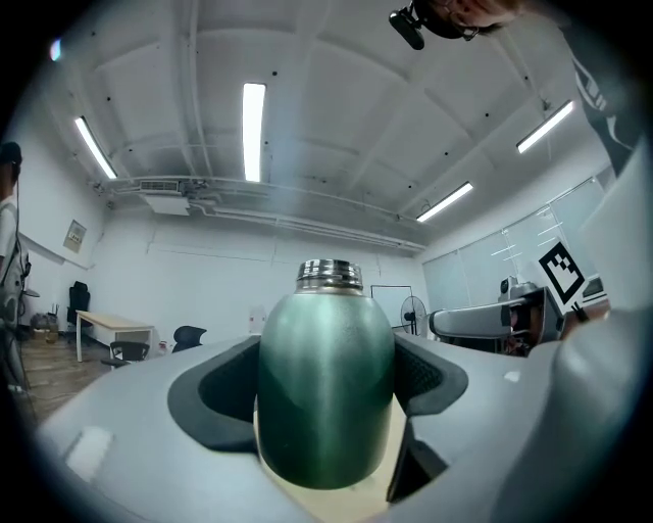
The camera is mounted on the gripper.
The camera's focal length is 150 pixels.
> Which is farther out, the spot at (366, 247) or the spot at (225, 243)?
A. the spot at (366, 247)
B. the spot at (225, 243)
A
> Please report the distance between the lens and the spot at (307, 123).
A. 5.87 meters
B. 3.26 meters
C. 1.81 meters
C
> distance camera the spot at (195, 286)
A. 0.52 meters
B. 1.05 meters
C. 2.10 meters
C
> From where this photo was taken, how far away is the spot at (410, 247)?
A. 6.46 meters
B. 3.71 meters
B
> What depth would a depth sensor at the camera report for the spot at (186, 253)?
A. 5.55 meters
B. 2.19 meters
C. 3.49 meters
B
